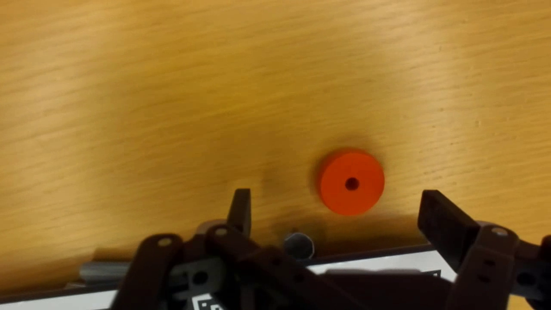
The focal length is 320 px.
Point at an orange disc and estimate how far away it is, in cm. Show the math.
Position in the image: (351, 178)
Edge pixels: (317, 182), (384, 182)
Span in pixels = 384 - 317 = 67 px
Physical span: about 3.7 cm
Distance from the camera = focal length * physical span / span in pixels = 320 * 3.7 / 67 = 17.7 cm
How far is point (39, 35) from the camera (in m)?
0.151
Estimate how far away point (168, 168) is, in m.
0.172
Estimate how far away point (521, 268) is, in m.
0.111
